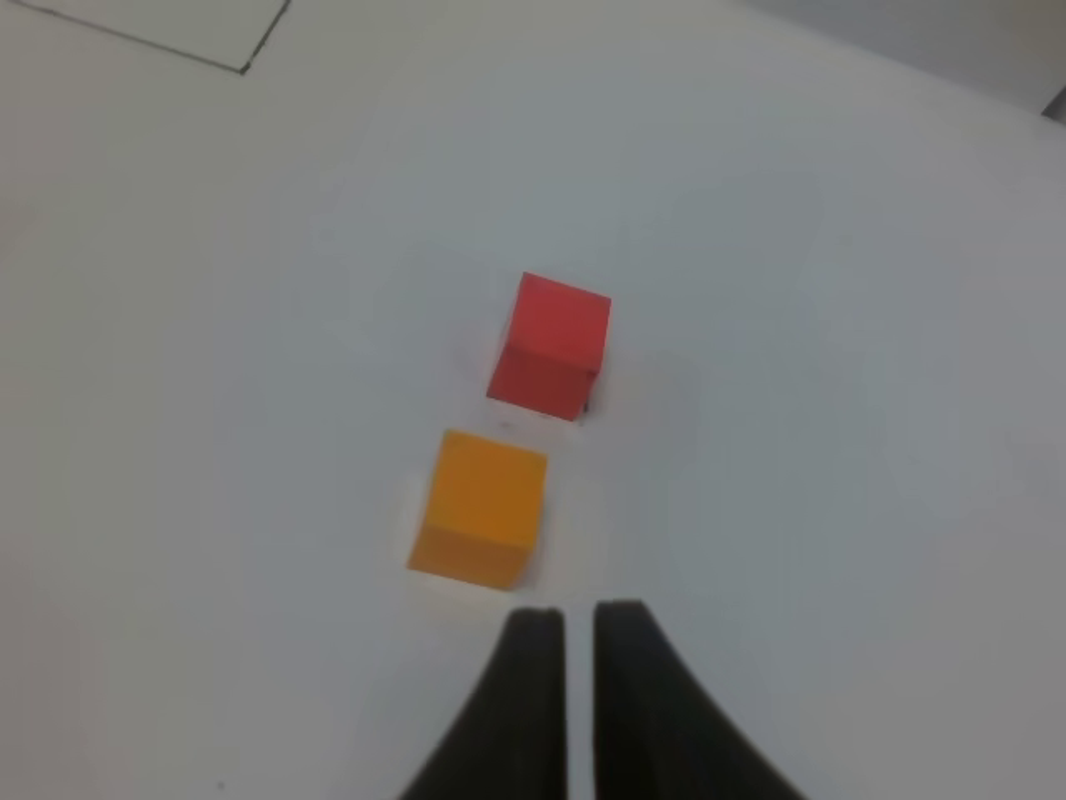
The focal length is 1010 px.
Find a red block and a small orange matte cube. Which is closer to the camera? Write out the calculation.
Red block: at (550, 365), depth ≈ 40.5 cm
Small orange matte cube: at (487, 492), depth ≈ 35.7 cm
Compare the depths: 35.7 < 40.5
Closer to the camera: small orange matte cube
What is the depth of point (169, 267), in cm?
42.5
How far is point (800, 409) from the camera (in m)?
0.476
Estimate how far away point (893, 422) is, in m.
0.488
